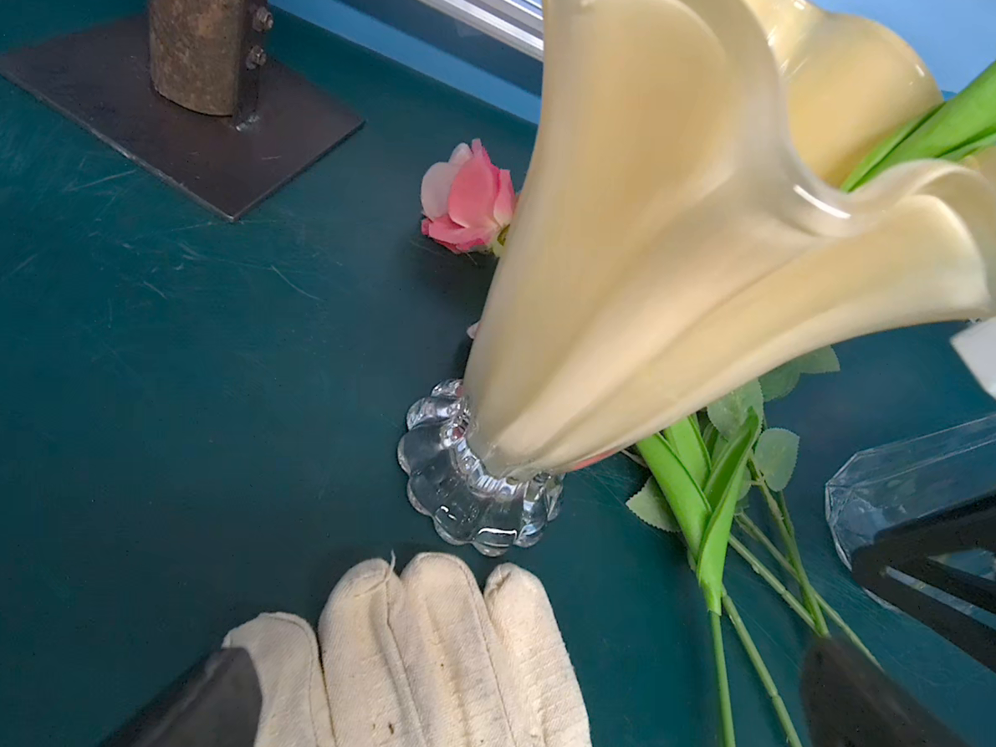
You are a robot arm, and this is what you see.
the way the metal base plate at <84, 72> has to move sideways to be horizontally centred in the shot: right.
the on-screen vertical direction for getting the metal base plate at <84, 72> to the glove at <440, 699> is down
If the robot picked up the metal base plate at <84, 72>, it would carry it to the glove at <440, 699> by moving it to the right in the frame.
